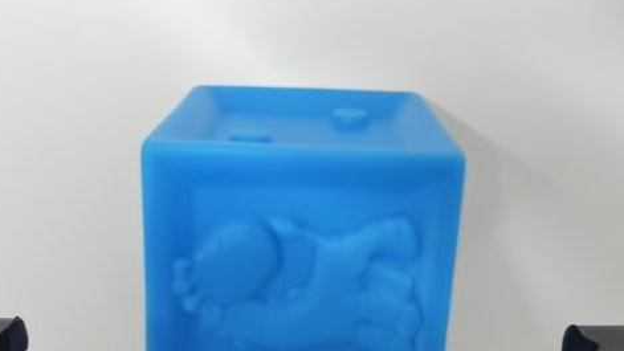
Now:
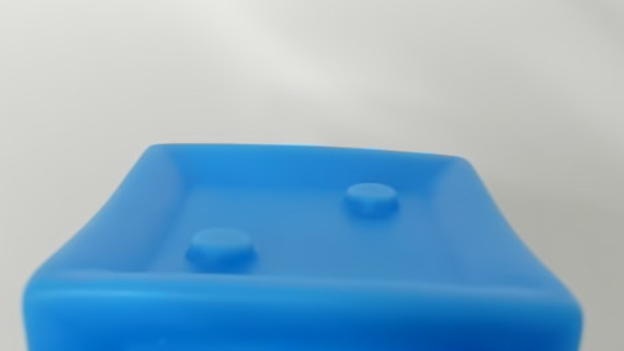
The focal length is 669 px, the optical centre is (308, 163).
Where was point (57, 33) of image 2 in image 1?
[18, 31]
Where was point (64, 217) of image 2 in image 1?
[30, 249]
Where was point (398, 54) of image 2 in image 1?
[429, 57]
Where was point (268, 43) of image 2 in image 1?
[273, 42]
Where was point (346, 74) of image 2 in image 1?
[367, 80]
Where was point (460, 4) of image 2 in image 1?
out of view
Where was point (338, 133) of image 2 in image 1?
hidden
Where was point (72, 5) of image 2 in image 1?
out of view
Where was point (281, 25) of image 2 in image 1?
[289, 22]
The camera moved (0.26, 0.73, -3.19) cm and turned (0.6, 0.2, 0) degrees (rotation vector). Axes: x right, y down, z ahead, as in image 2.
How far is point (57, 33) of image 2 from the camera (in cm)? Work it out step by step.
Same point in image 1: (18, 31)
Lens distortion: small
With the camera's turn undone = (18, 31) rotated by (-0.6, -0.2, 0) degrees = (16, 38)
Disparity in x = 16 - 57 = -41 px
Pixels from centre = 16 - 308 = -292 px
Depth = (focal length * move right - pixels from centre * move ahead) / disparity = (669 * 0.26 - (-292) * (-3.19)) / (-41) = (173.94 - 931.48) / (-41) = -757.54 / (-41) = 18.5 cm
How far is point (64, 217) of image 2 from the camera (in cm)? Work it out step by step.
Same point in image 1: (30, 249)
Lens distortion: small
With the camera's turn undone = (30, 249) rotated by (-0.6, -0.2, 0) degrees = (27, 256)
Disparity in y = 256 - 217 = 39 px
Pixels from centre = 256 - 163 = 93 px
Depth = (focal length * move down - pixels from centre * move ahead) / disparity = (669 * 0.73 - 93 * (-3.19)) / 39 = (488.37 - (-296.67)) / 39 = 785.04 / 39 = 20.1 cm
